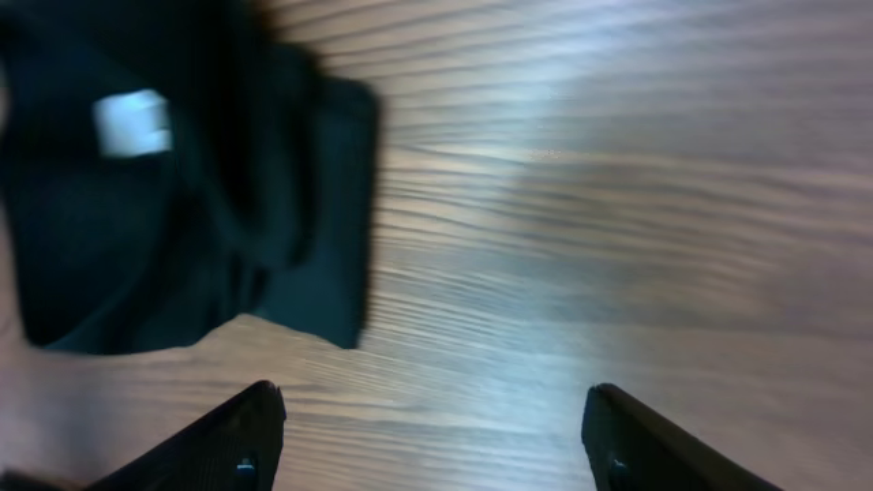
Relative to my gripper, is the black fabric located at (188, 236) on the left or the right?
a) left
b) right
a
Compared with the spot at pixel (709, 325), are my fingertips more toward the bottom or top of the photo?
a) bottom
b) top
a
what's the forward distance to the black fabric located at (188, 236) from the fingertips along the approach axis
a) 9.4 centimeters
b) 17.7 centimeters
b
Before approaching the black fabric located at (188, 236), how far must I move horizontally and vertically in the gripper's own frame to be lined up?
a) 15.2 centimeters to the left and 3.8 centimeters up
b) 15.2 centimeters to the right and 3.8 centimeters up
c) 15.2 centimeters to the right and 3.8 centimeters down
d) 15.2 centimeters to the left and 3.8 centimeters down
d
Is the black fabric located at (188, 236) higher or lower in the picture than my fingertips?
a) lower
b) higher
b
